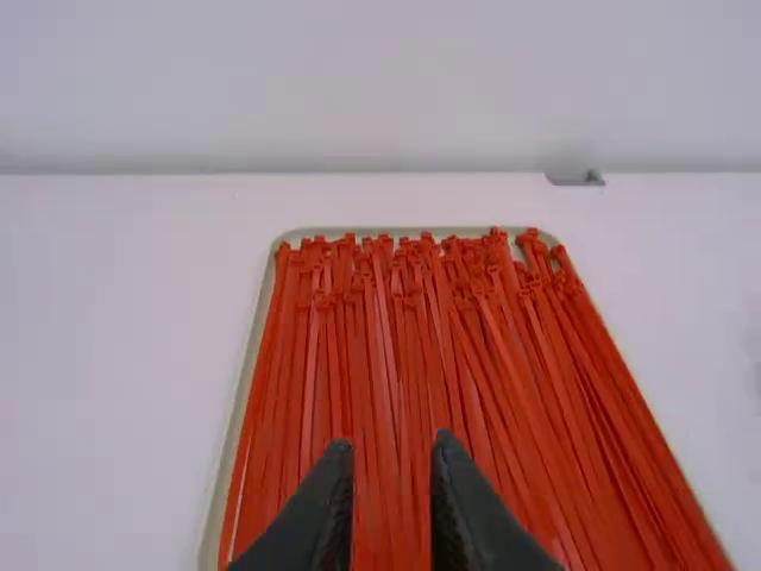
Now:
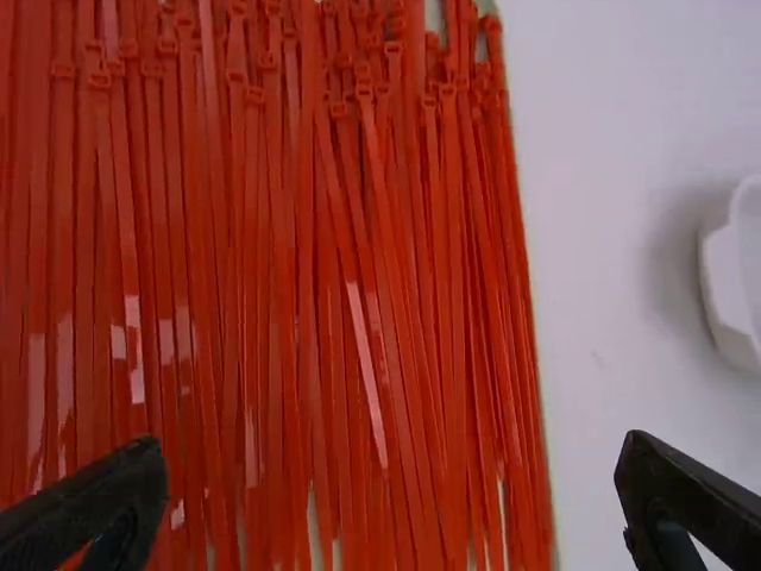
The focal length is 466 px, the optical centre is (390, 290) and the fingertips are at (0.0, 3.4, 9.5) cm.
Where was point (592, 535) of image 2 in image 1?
out of view
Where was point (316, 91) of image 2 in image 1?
[448, 298]
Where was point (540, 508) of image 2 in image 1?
out of view
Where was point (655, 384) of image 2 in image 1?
out of view
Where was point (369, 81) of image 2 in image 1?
[480, 287]
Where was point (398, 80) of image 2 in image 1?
[500, 284]
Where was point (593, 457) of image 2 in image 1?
out of view
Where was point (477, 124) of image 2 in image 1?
[564, 302]
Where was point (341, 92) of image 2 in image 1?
[463, 297]
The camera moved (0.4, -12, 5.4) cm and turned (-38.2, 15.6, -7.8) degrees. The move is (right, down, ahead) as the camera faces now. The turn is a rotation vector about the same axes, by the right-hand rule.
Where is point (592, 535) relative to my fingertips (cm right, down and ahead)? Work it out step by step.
Match in image 1: out of view, so can't triangulate
Depth ≈ 25.7 cm
Right of the camera ≈ 11.3 cm
Down from the camera ≈ 13.7 cm
Offset = (right, down, depth) − fingertips = (11.3, 13.7, 25.7) − (0.0, 3.4, 9.5) = (11.3, 10.3, 16.2) cm
Would closing now pinch that exact spot? no
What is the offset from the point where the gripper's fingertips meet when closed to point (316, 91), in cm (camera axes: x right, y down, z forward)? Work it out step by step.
Match in image 1: (448, 298)
Lens distortion: small
Without the rotation = (448, 298) rotated by (38.2, -15.6, 7.8) degrees = (338, -65)
Shift in y = -65 − 91 = -156 px
Pixels from centre = -65 − 290 = -355 px
Depth = (focal length × move down − pixels from centre × move ahead) ÷ shift = (466 × (-12) − (-355) × 5.4) ÷ (-156) = (-5592 − (-1917)) ÷ (-156) = -3675 ÷ (-156) = 23.6 cm
Right of the camera = (x − centre x) × depth ÷ focal length = (316 − 390) × 23.6 ÷ 466 = -3.7 cm
Down from the camera = (y − centre y) × depth ÷ focal length = (91 − 290) × 23.6 ÷ 466 = -10.1 cm
Offset = (right, down, depth) − fingertips = (-3.7, -10.1, 23.6) − (0.0, 3.4, 9.5) = (-3.7, -13.5, 14.1) cm
Would closing now pinch that exact spot? no
